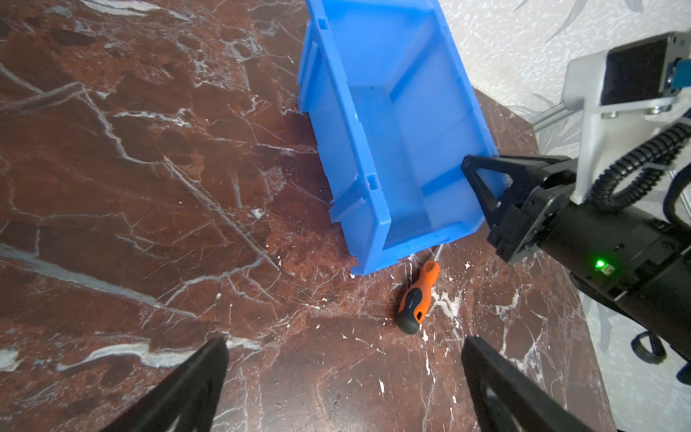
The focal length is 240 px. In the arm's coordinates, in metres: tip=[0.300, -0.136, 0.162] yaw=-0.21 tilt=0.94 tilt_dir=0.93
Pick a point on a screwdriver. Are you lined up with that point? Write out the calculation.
Screwdriver: pixel (416, 302)
Where the gripper would land if lowered straight down: (257, 330)
Offset right in the image ≈ 0.169 m
Offset up in the image ≈ 0.024 m
Image right, in the arm's axes = (cos(yaw), sin(yaw)) = (cos(-0.21), sin(-0.21)) = (0.978, -0.208)
Image up, in the arm's axes = (-sin(yaw), cos(yaw)) = (0.208, 0.978)
Move = offset right × image right + offset up × image up = 0.169 × (0.978, -0.208) + 0.024 × (0.208, 0.978) = (0.170, -0.012) m
Target = tip + move = (0.300, -0.136) + (0.170, -0.012) = (0.470, -0.148) m
Distance to move = √(0.170² + (-0.012)²) = 0.170 m
Lined up (within 0.02 m)? 0.170 ≥ 0.02, so no
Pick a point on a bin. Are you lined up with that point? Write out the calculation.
Bin: pixel (387, 95)
Where the gripper would land if lowered straight down: (257, 330)
Offset right in the image ≈ 0.142 m
Offset up in the image ≈ 0.293 m
Image right, in the arm's axes = (cos(yaw), sin(yaw)) = (cos(-0.21), sin(-0.21)) = (0.978, -0.208)
Image up, in the arm's axes = (-sin(yaw), cos(yaw)) = (0.208, 0.978)
Move = offset right × image right + offset up × image up = 0.142 × (0.978, -0.208) + 0.293 × (0.208, 0.978) = (0.200, 0.257) m
Target = tip + move = (0.300, -0.136) + (0.200, 0.257) = (0.500, 0.121) m
Distance to move = √(0.200² + 0.257²) = 0.326 m
Lined up (within 0.02 m)? 0.326 ≥ 0.02, so no
